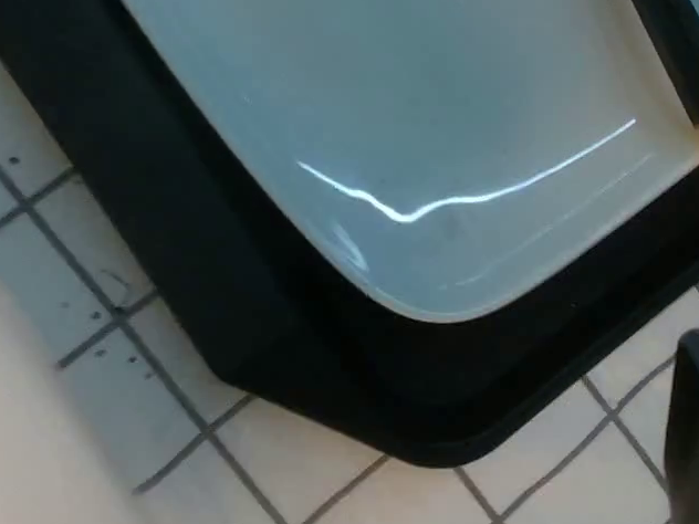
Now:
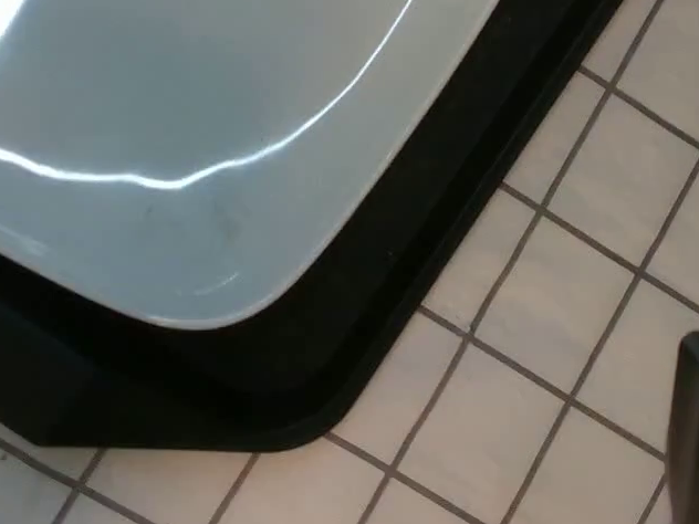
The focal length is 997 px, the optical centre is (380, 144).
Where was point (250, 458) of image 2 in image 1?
[378, 459]
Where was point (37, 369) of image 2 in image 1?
[241, 300]
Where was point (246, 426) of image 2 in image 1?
[390, 426]
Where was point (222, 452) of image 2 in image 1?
[361, 444]
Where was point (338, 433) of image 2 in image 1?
[467, 469]
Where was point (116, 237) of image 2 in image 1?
[342, 196]
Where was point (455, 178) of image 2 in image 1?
[656, 256]
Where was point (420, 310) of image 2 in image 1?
[586, 374]
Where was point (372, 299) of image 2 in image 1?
[543, 344]
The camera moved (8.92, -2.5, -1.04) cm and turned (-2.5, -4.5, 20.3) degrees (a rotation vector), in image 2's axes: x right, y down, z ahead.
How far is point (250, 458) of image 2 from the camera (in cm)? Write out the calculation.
In image 1: (378, 459)
Lens distortion: small
With the camera's turn undone = (378, 459) rotated by (2.5, 4.5, -20.3) degrees = (556, 382)
Parallax in x = 556 - 250 = 306 px
Pixels from centre = 556 - 380 = 176 px
Depth = (focal length * move right - pixels from centre * move ahead) / parallax = (997 * 8.92 - 176 * (-1.04)) / 306 = (8893.24 - (-183.04)) / 306 = 9076.28 / 306 = 29.7 cm
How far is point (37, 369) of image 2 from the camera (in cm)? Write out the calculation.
In image 1: (241, 300)
Lens distortion: small
With the camera's turn undone = (241, 300) rotated by (2.5, 4.5, -20.3) degrees = (373, 280)
Parallax in x = 373 - 37 = 336 px
Pixels from centre = 373 - 380 = -7 px
Depth = (focal length * move right - pixels from centre * move ahead) / parallax = (997 * 8.92 - (-7) * (-1.04)) / 336 = (8893.24 - 7.28) / 336 = 8885.96 / 336 = 26.4 cm
